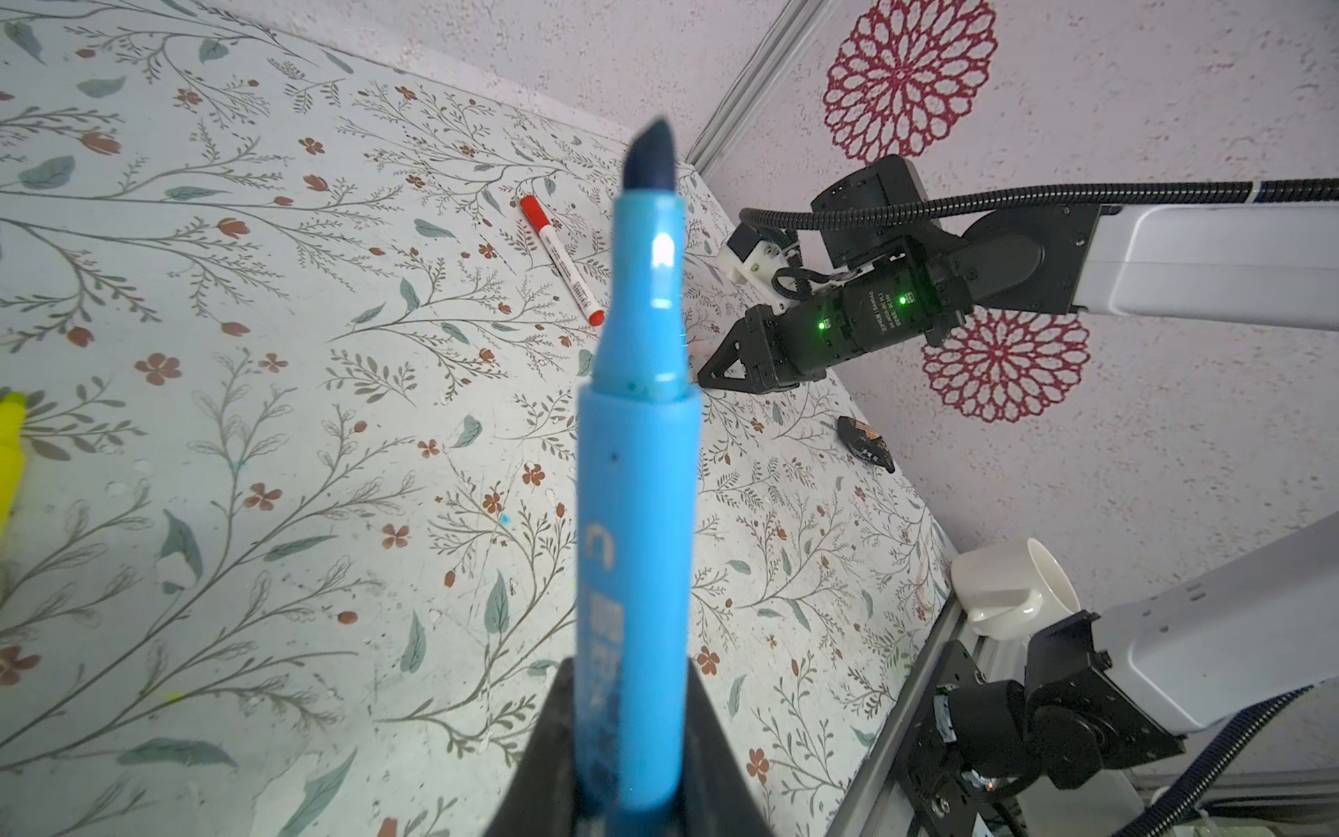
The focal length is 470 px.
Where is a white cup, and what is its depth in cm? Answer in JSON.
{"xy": [1011, 582], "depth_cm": 50.4}
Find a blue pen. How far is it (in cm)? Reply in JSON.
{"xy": [639, 405], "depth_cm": 5.1}
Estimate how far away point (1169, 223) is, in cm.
24.6
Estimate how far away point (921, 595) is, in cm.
51.7
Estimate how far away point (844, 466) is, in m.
0.566
